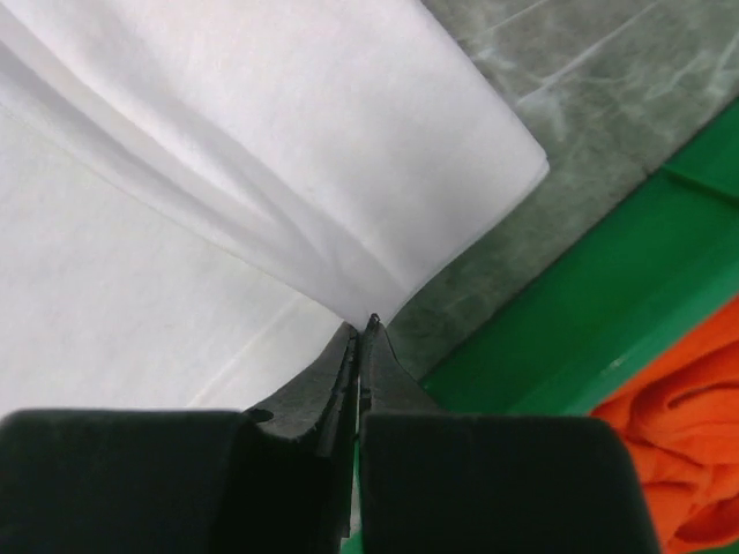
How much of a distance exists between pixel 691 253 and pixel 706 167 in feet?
0.135

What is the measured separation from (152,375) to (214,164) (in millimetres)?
84

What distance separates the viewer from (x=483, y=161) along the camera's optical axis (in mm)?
155

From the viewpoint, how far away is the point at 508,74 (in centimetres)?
14.5

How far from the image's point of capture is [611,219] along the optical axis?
0.577ft

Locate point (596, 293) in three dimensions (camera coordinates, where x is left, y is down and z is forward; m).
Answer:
(-0.075, 0.007, 0.157)

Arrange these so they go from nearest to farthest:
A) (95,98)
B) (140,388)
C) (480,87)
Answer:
(95,98) < (480,87) < (140,388)

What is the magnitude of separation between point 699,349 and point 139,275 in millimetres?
208

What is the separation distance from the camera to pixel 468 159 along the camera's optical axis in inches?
6.05

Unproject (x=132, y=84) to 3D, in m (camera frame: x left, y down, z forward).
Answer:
(0.067, -0.052, 0.122)

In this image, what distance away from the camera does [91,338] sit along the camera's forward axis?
15.4 centimetres

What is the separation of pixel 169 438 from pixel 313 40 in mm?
122

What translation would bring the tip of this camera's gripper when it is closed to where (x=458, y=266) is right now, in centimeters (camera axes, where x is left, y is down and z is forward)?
(-3.6, -2.2, 2.7)

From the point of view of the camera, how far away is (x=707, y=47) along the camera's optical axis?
0.514 ft

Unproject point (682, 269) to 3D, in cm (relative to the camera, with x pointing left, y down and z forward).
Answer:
(-9.0, -0.2, 13.3)

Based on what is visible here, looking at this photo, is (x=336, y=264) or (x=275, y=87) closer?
(x=275, y=87)

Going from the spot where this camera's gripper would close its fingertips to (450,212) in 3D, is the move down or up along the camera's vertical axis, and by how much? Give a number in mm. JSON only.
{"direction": "up", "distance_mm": 40}

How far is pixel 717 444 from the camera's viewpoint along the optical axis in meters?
0.223

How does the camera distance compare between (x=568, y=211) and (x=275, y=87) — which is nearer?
(x=275, y=87)

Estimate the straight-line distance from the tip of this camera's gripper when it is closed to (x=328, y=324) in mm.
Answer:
28

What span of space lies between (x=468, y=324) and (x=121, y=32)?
6.02 inches

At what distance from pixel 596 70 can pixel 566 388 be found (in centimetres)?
10.5

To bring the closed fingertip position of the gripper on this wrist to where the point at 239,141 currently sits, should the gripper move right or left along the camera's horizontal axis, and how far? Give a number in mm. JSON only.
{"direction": "left", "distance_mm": 36}

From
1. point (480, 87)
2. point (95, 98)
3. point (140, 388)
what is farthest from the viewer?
point (140, 388)

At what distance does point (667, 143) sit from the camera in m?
0.172

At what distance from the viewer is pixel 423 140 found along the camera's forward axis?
0.484 feet

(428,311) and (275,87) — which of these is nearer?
(275,87)
